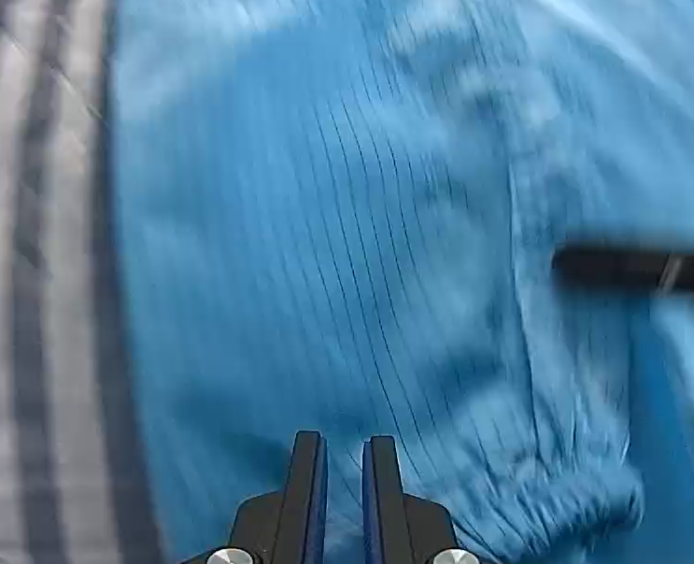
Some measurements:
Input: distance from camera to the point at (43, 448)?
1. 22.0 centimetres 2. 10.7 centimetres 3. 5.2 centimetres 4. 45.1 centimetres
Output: 2
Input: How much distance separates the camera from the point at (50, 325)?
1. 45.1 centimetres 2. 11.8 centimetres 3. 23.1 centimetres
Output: 2
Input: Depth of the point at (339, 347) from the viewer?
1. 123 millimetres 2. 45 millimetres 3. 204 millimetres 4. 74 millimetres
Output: 1
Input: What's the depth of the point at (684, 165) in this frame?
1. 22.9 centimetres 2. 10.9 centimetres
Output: 1
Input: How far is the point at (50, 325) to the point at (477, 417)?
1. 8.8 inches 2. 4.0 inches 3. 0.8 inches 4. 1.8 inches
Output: 2
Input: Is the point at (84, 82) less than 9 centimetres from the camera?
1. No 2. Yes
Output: 1
